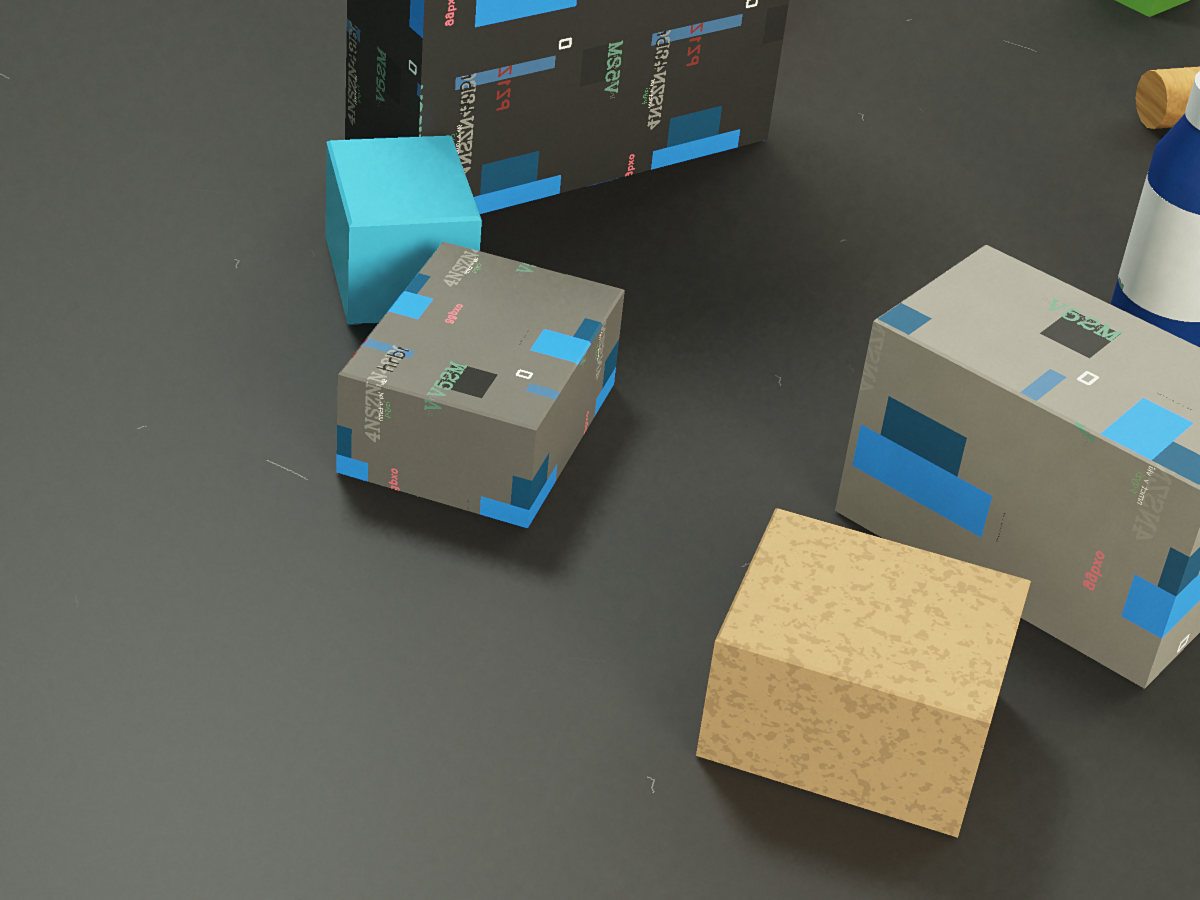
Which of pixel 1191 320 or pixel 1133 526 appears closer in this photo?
pixel 1133 526

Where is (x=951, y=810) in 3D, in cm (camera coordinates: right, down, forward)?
(9.5, 9.8, 57.5)

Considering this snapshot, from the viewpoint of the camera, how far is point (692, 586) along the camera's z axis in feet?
2.144

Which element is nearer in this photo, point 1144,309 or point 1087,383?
point 1087,383

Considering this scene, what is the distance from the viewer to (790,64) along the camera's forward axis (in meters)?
0.932

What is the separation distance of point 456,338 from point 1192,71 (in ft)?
1.297

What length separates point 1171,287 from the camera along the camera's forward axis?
762mm

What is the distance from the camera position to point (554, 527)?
67.0cm

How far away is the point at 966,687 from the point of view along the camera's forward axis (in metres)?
0.562

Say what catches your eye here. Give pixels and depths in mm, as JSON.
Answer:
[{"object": "block", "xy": [392, 215], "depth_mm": 726}]

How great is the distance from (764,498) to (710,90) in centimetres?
21.9

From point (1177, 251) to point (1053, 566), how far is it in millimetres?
172

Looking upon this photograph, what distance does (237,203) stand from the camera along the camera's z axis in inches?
31.60

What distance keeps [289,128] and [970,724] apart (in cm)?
41.9

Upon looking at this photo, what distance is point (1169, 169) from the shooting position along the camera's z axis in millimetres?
744

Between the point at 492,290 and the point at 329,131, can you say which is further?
the point at 329,131

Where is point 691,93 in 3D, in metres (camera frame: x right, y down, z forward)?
(0.036, -0.140, 0.836)

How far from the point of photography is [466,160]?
0.791 m
